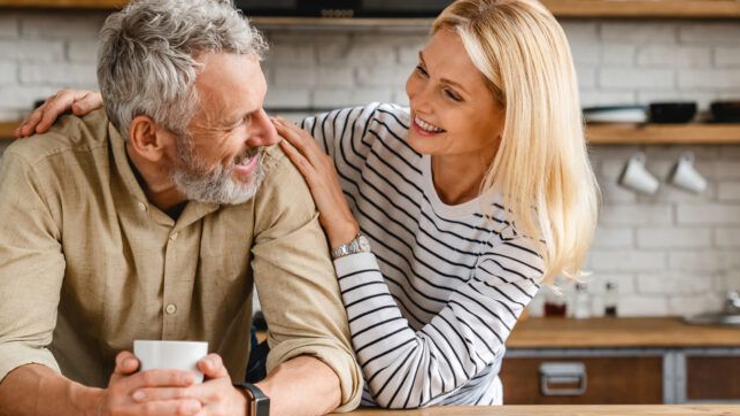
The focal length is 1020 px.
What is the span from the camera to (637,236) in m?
4.10

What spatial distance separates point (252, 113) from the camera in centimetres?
174

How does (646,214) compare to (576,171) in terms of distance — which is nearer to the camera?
(576,171)

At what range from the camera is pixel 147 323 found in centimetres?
184

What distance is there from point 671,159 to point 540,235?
7.90 ft

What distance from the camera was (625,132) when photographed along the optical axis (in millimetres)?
3715

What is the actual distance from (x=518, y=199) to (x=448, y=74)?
0.27 m

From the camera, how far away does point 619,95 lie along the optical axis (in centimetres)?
407

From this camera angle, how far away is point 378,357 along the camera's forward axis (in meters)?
1.75

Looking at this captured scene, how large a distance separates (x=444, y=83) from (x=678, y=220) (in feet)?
8.00

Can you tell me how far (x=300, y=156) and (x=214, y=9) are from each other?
0.32 meters

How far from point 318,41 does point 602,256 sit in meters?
1.42

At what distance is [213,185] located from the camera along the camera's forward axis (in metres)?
1.75

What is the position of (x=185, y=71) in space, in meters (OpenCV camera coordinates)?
(-0.31, -0.23, 1.72)

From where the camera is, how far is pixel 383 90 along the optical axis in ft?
13.1

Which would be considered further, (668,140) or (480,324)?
(668,140)

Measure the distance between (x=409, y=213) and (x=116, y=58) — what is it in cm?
66

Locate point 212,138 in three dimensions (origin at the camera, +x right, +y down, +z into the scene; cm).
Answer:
(-27, -12, 176)

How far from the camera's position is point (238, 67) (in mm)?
1721

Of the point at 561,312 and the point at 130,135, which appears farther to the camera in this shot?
the point at 561,312

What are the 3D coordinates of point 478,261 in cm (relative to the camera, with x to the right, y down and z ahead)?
(21, 10, 194)
